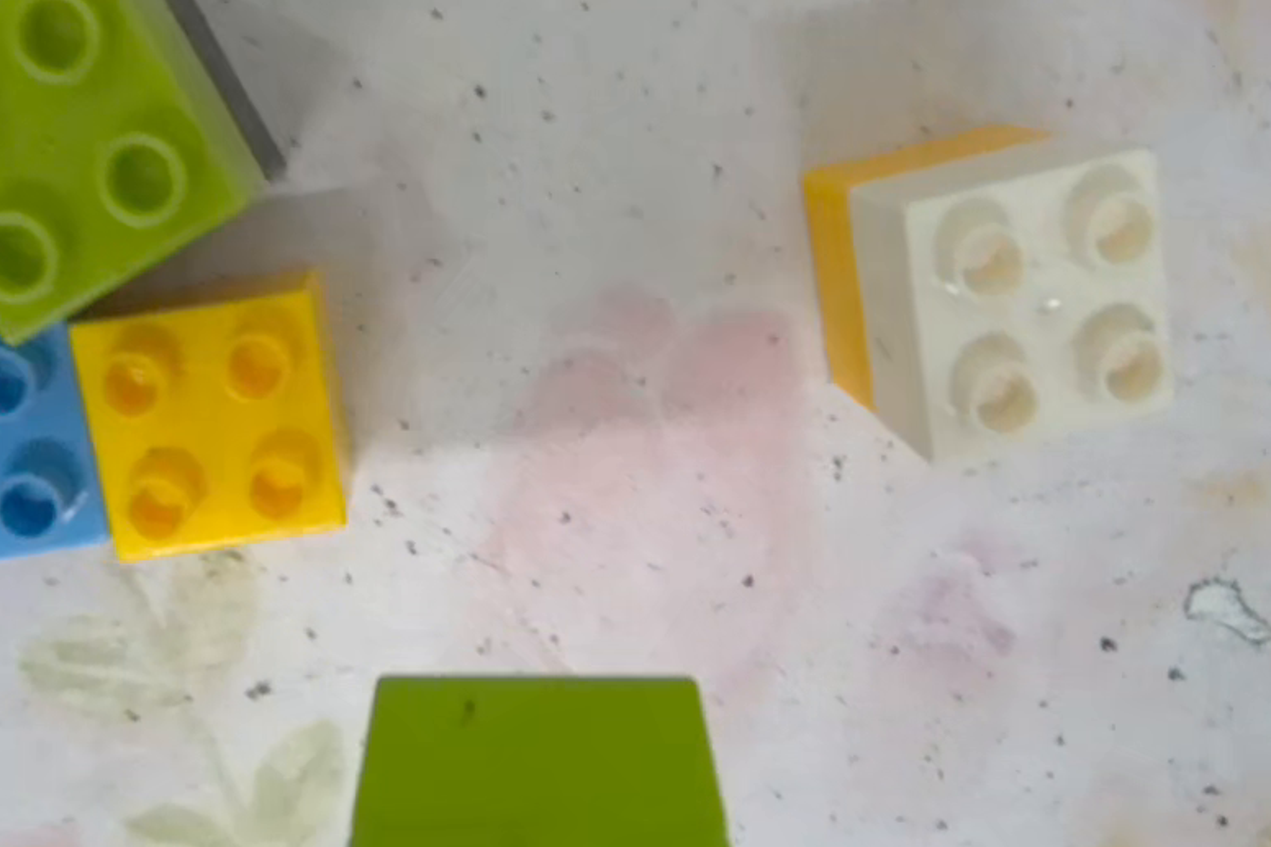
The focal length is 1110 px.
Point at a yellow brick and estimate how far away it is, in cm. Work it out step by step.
Location: (205, 380)
Opposite edges: (192, 304), (240, 543)
Apparent size = √((240 - 192)² + (543 - 304)²) = 244 px
True size ≈ 3.1 cm
Depth = focal length × true size / apparent size = 1110 × 3.1 / 244 = 14.1 cm
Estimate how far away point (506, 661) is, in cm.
18.2
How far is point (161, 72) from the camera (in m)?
0.120
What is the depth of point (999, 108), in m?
0.169
